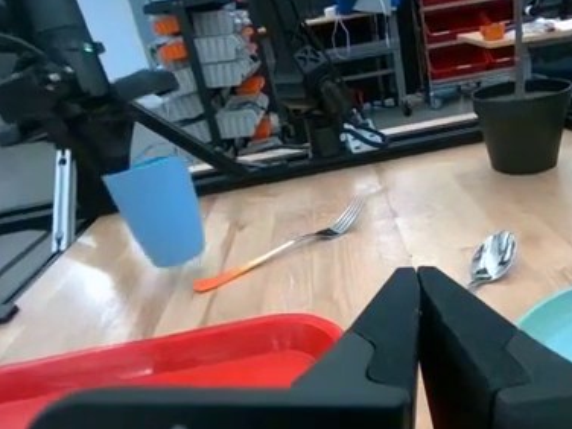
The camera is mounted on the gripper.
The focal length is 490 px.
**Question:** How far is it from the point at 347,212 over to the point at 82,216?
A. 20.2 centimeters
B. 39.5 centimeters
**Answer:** B

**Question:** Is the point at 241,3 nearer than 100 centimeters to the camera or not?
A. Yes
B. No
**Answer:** B

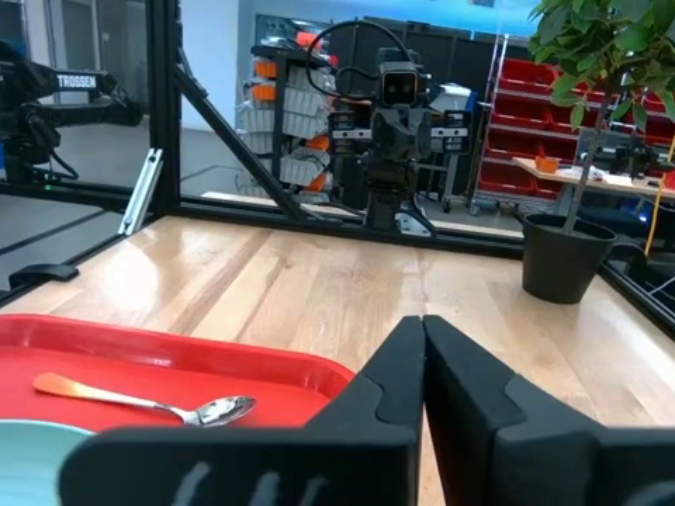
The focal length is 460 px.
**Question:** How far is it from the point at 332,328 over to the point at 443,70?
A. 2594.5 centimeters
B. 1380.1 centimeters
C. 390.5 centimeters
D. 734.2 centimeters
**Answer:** C

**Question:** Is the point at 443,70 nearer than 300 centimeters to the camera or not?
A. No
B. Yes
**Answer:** A

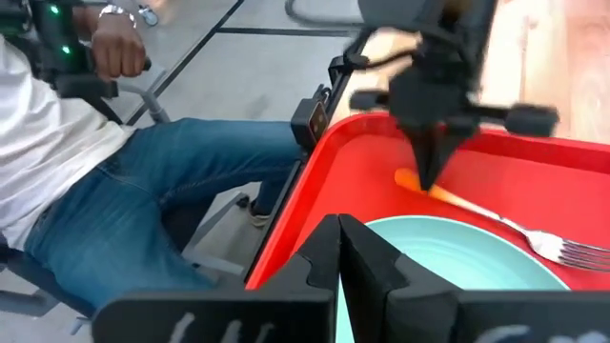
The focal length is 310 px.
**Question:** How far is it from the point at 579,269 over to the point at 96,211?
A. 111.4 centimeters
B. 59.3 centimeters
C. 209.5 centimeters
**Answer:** B

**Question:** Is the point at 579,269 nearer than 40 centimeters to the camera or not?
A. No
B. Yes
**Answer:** B

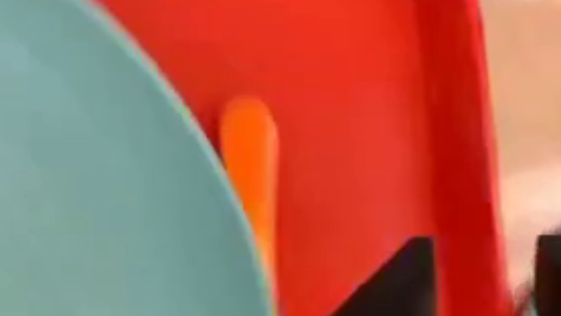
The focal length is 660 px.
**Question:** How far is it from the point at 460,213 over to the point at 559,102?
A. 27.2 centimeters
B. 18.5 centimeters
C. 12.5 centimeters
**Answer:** C

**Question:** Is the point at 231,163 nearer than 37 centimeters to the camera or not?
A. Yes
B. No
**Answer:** A

